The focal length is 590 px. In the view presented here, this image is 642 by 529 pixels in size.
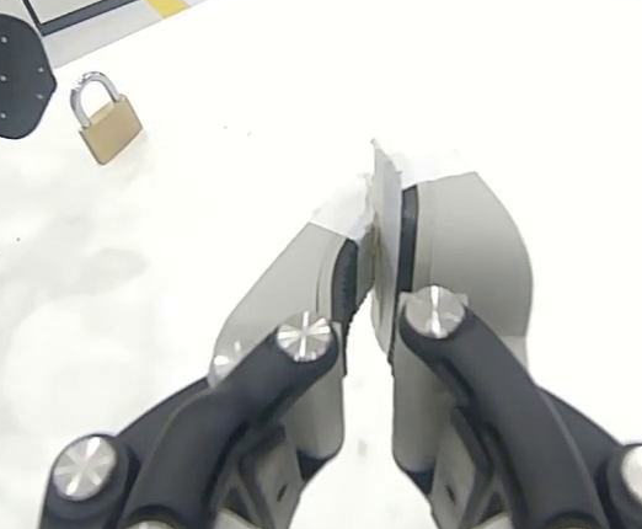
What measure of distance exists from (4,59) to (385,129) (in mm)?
242

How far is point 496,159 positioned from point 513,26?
166 mm

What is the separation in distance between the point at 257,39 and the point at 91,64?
16.3 centimetres

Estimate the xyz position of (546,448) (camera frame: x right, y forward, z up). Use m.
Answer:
(0.028, 0.074, -0.022)

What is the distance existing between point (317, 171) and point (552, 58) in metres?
0.208

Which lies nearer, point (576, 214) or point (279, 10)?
point (576, 214)

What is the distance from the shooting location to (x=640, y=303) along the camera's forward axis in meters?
0.294

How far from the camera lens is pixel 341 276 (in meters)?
0.103

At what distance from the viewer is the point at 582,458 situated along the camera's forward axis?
75 mm

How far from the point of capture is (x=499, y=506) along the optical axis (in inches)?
2.98

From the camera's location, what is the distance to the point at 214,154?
0.423 m

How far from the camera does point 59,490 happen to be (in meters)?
0.074

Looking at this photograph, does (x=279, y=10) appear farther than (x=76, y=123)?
Yes

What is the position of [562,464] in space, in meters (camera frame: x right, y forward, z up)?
(0.029, 0.072, -0.023)

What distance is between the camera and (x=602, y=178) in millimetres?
346

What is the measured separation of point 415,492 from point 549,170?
0.209m

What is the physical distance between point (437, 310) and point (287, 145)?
0.339 meters

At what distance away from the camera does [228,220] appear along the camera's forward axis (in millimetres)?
381

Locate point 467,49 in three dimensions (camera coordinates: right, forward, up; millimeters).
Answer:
(121, 453, 172)

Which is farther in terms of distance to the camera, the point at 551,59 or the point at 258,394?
the point at 551,59

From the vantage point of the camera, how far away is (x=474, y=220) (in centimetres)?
9.7

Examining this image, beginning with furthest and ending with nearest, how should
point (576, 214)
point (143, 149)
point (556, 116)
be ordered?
point (143, 149) → point (556, 116) → point (576, 214)

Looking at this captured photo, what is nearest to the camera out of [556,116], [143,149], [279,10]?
[556,116]
